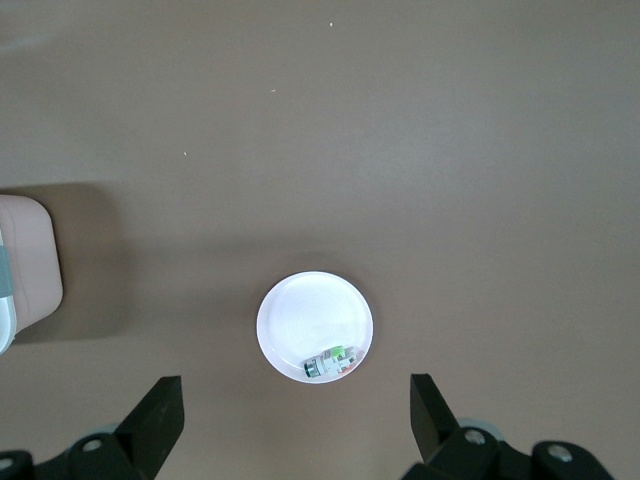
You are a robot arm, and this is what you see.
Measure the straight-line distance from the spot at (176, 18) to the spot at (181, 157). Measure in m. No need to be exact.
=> 0.20 m or so.
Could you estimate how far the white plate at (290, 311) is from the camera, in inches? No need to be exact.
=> 24 in, roughly.
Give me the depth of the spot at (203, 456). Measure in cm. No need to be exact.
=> I'd estimate 66 cm.
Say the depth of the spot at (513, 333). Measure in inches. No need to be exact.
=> About 24 in.
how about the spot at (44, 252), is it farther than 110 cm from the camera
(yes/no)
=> no
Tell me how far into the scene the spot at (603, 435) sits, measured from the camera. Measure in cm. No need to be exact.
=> Its depth is about 63 cm.
